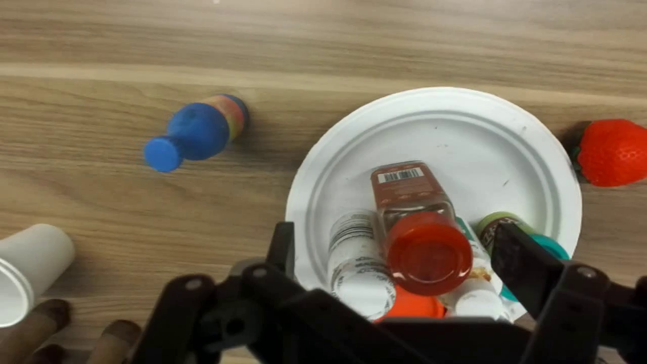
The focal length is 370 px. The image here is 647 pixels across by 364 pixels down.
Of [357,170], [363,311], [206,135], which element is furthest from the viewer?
[357,170]

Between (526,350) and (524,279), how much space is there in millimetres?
67

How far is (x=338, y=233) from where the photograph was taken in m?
0.264

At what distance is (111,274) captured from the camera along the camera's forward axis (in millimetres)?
335

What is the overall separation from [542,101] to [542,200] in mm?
73

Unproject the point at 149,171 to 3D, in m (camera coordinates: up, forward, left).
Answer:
(0.010, 0.297, 0.140)

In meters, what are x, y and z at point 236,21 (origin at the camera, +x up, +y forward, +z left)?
(0.111, 0.253, 0.060)

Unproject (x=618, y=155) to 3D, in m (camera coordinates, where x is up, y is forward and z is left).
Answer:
(0.018, 0.230, -0.182)

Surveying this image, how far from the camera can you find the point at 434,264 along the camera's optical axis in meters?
0.189

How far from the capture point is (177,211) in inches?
12.14

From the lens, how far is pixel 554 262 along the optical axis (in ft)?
0.412

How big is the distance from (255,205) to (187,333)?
0.217 m

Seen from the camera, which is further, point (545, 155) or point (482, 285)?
point (545, 155)

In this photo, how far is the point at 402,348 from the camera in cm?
7.6

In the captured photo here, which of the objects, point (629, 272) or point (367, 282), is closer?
point (367, 282)

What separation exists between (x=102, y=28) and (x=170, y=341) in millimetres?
257

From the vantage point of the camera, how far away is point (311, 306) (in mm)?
92

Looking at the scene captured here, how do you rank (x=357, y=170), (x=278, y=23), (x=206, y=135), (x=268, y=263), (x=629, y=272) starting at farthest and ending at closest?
(x=629, y=272), (x=357, y=170), (x=278, y=23), (x=206, y=135), (x=268, y=263)

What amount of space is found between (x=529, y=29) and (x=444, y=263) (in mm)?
171

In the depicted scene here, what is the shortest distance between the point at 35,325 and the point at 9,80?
0.677 ft

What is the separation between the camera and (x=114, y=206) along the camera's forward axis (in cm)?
31.0

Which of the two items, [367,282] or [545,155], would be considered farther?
[545,155]

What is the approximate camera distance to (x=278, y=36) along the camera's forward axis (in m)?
0.255
